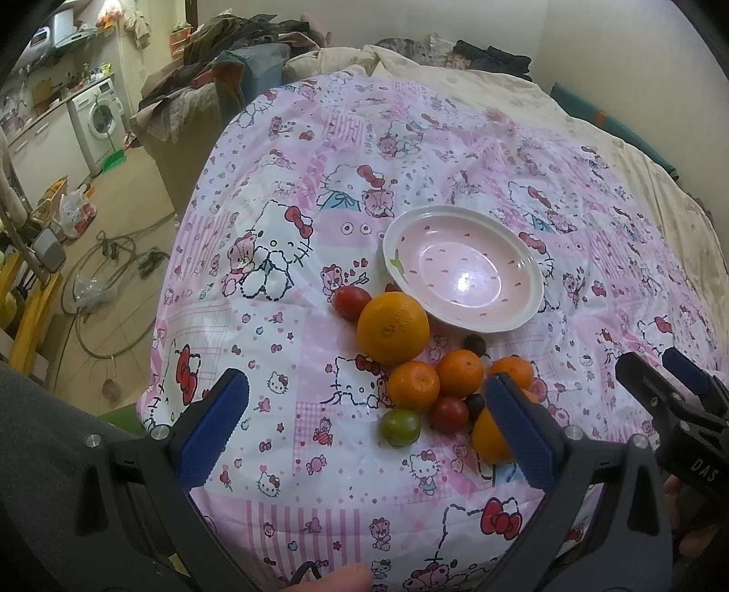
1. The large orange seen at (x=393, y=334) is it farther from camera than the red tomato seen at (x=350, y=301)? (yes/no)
No.
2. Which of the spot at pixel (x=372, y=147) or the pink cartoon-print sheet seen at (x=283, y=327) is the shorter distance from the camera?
pink cartoon-print sheet seen at (x=283, y=327)
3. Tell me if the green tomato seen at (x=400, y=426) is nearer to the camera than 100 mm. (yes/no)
No.
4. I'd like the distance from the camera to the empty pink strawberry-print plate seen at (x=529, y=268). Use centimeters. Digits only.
31.2
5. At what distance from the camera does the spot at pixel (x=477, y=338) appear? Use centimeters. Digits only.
25.9
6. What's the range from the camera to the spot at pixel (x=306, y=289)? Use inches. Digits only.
10.6
